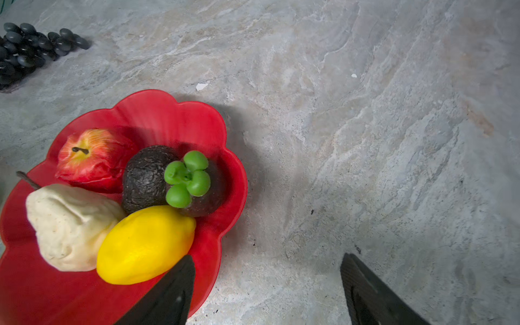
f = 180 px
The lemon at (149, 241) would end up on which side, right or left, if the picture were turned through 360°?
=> Left
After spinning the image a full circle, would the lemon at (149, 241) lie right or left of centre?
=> Left
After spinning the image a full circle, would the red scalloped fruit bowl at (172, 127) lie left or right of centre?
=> Left
